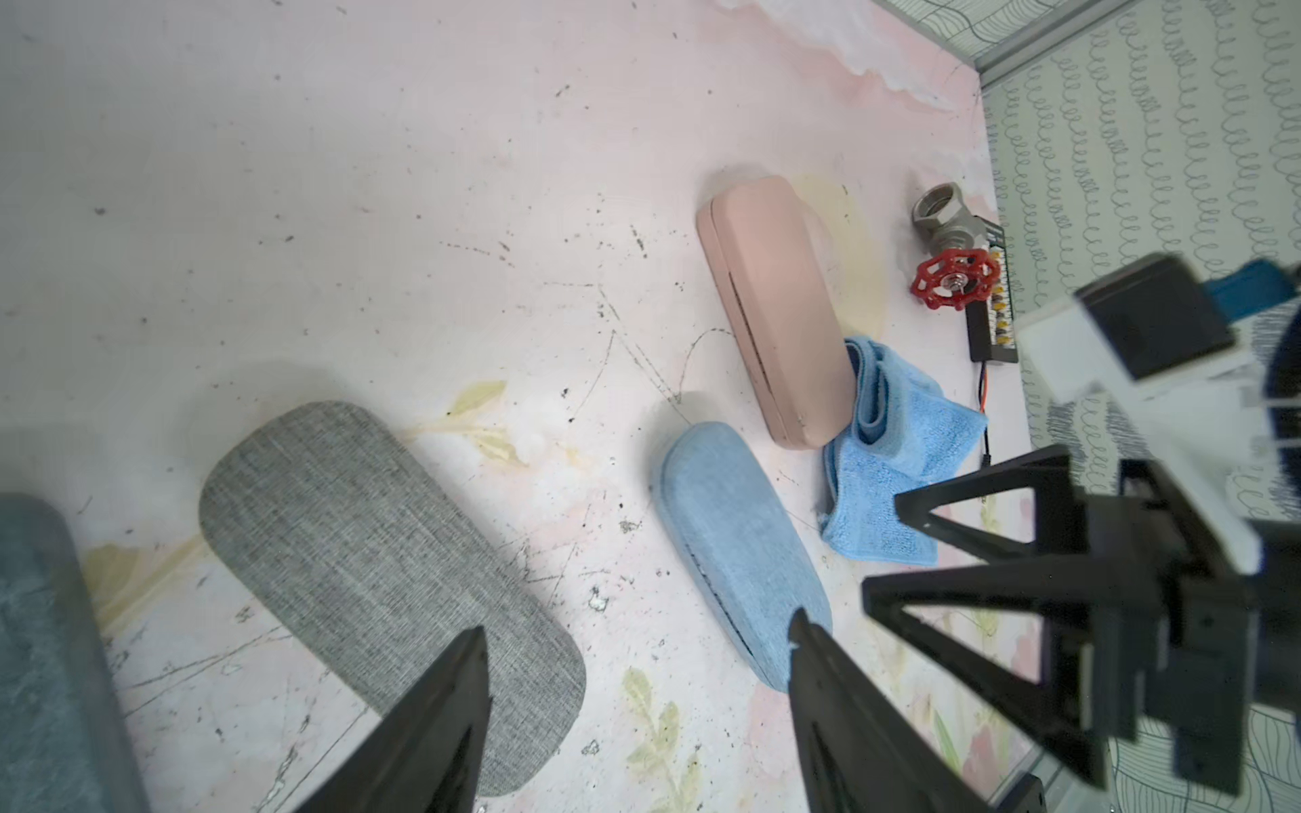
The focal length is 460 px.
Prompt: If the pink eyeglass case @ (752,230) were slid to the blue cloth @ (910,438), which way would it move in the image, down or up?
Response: down

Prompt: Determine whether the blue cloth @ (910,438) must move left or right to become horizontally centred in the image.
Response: left

